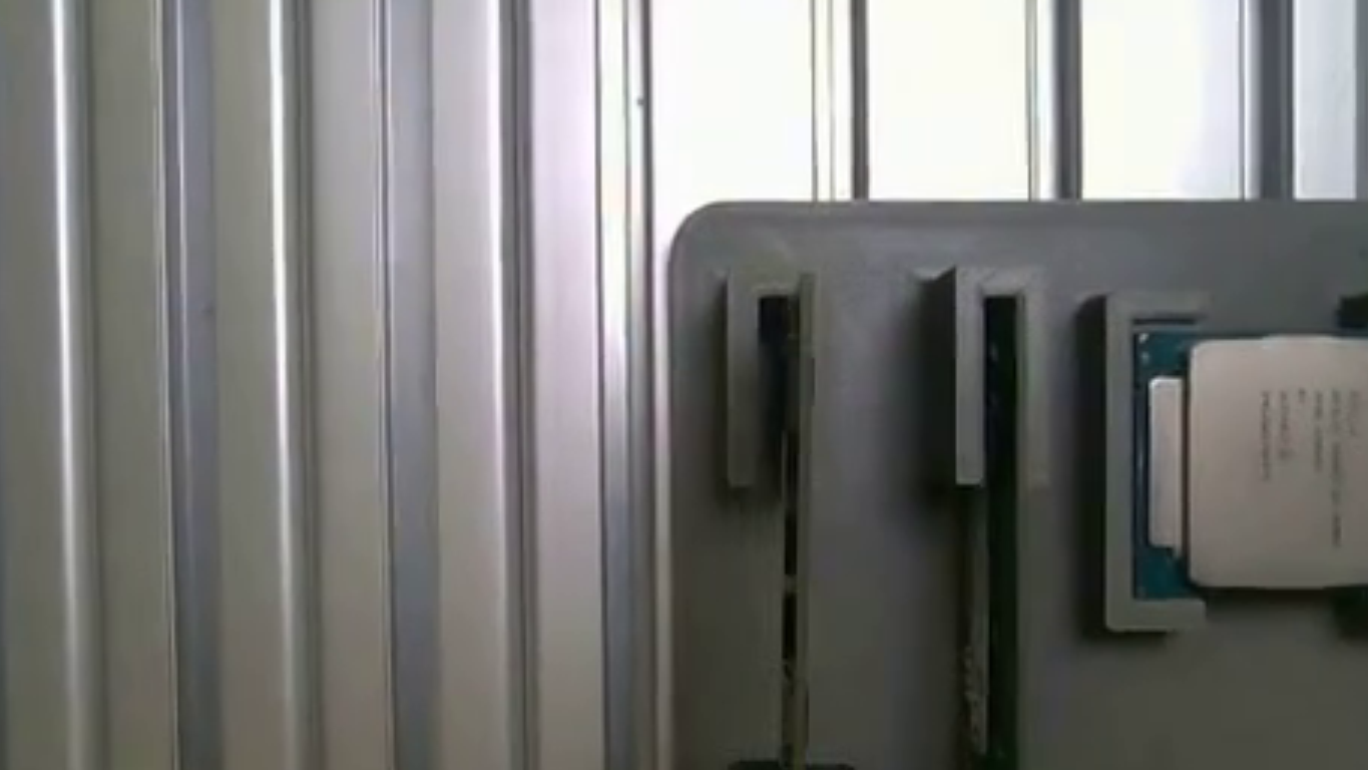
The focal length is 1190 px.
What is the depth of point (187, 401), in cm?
21.9
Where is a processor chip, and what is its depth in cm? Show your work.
Pixel: (1297, 422)
Opposite edges: (1297, 338), (1297, 588)
Size in the image = 588 - 338 = 250 px
Actual size: about 4.2 cm
Distance = focal length * actual size / size in the image = 1190 * 4.2 / 250 = 20.0 cm
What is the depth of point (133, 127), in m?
0.22
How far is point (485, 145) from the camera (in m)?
0.22
